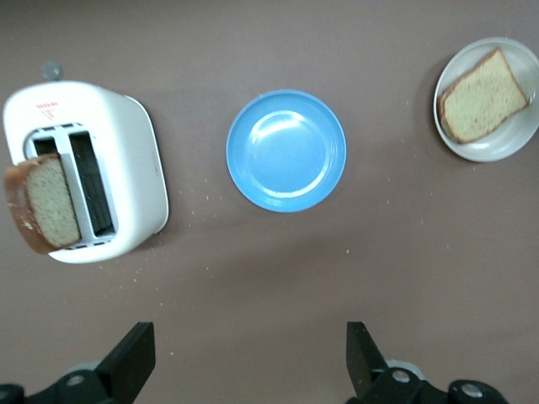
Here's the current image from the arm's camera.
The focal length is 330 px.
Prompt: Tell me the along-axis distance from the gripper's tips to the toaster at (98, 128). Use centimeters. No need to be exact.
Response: 23 cm

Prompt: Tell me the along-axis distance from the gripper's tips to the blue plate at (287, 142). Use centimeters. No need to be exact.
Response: 40 cm

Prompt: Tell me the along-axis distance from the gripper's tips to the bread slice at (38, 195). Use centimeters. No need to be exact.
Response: 18 cm

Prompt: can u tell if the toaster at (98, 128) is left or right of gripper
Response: left

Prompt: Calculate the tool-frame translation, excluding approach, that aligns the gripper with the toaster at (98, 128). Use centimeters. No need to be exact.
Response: 20 cm left, 13 cm up

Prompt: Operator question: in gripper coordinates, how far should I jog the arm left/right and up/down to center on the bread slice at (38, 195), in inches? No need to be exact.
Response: 9 in left, 2 in up

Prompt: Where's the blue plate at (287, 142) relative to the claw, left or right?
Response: right

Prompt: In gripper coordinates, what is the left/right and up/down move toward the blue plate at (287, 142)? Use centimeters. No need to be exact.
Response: 3 cm right, 13 cm up

